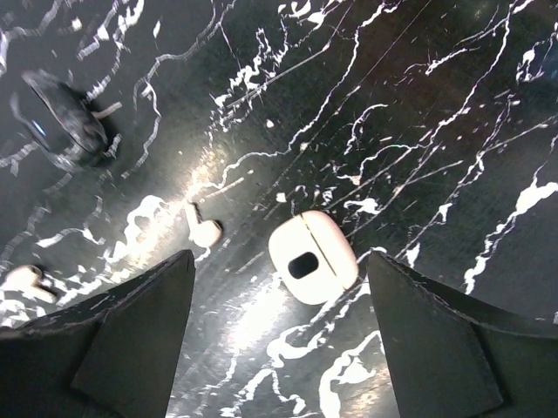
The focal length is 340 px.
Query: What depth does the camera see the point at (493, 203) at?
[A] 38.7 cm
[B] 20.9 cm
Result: B
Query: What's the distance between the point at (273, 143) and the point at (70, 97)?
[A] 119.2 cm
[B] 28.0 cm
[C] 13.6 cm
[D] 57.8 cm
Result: C
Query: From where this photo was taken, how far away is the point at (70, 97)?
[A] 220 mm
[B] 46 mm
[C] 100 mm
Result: A
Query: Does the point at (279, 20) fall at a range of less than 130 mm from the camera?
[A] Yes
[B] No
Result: B
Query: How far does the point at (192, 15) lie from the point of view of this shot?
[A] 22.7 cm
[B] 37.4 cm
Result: A
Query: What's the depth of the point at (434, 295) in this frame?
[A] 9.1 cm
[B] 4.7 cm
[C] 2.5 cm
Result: A
